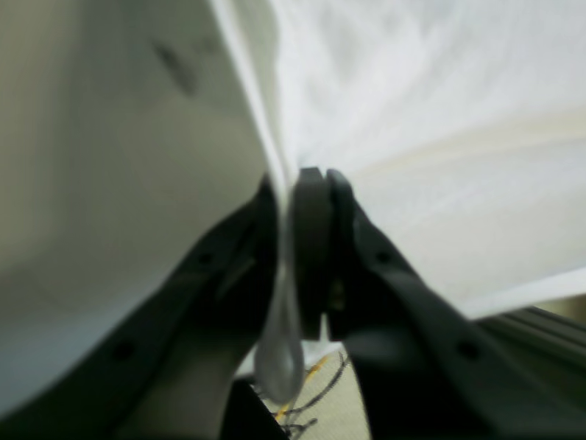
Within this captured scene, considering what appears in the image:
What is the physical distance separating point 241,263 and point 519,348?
33.7 centimetres

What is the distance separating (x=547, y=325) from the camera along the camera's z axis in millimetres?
345

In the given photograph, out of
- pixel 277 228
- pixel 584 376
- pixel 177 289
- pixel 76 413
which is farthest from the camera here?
pixel 584 376

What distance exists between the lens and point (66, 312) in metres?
0.105

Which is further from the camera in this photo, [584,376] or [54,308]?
[584,376]

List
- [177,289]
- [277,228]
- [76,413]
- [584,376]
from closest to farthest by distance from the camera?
[76,413] < [177,289] < [277,228] < [584,376]

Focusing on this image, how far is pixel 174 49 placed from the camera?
0.107 m

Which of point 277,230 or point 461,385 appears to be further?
point 277,230

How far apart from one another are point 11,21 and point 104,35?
0.065 feet

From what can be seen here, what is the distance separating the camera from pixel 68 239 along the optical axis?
10.4cm

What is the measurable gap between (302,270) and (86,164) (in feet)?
0.201

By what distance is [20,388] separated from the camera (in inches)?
3.96

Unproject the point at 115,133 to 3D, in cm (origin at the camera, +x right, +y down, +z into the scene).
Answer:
(-4.6, -2.2, 10.5)

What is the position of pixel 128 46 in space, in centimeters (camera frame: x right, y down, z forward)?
(-4.4, -4.6, 10.7)

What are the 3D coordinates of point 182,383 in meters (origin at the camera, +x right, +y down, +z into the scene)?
(-0.019, 0.028, 0.068)

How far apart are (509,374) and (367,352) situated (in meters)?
0.034

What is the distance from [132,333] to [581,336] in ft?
1.251

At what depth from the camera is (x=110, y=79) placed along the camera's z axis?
0.350 ft

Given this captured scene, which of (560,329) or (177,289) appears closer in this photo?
(177,289)

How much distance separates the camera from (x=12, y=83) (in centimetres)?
9.6

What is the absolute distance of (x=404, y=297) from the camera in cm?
7.5

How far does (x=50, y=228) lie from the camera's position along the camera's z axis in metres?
0.102

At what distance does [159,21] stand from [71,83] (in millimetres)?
28
